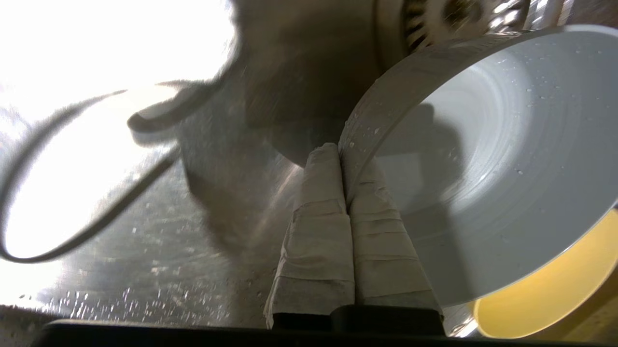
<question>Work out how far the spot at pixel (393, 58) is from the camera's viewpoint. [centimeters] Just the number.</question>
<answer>19.3</answer>
